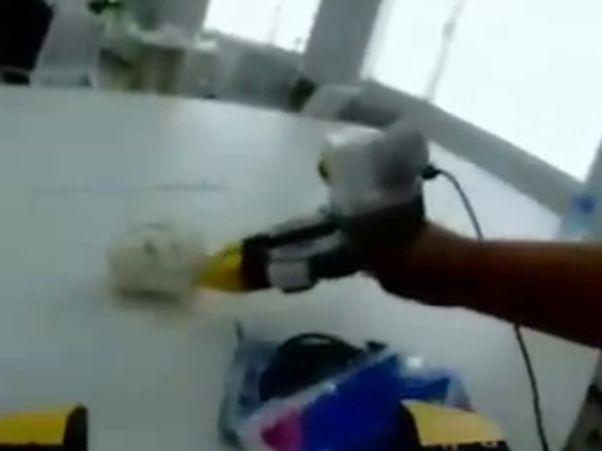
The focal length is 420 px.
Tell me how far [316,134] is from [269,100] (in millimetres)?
1596

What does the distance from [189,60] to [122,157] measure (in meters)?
2.785

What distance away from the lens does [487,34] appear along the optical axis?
2.304 m

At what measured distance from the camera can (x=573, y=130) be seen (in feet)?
6.543

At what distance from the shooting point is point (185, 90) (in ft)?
10.155

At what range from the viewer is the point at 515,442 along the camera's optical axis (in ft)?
1.062

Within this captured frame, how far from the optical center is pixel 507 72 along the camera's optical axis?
7.389 feet

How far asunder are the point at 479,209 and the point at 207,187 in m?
0.832

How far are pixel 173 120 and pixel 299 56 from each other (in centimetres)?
273.7

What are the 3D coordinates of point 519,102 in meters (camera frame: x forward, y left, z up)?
(2.217, -1.332, 0.725)

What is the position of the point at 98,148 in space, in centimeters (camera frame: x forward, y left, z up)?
(62.2, 32.6, 12.9)

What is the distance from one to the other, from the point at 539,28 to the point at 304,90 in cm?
162.6

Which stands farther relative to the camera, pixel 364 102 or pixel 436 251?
pixel 364 102

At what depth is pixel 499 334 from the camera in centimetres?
50.2

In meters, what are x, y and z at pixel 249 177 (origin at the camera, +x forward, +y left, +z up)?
(0.712, 0.087, 0.081)

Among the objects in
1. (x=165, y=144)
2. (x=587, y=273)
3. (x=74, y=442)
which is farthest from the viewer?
(x=165, y=144)

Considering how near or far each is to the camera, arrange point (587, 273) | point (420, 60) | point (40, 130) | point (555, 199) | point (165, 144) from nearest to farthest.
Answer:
1. point (587, 273)
2. point (40, 130)
3. point (165, 144)
4. point (555, 199)
5. point (420, 60)

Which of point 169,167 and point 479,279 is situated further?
point 169,167

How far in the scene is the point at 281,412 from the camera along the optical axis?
243 millimetres

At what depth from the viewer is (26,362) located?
0.233 metres

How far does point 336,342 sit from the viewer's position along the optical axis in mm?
340

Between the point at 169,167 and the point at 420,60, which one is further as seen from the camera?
the point at 420,60

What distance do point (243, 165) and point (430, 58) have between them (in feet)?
7.681
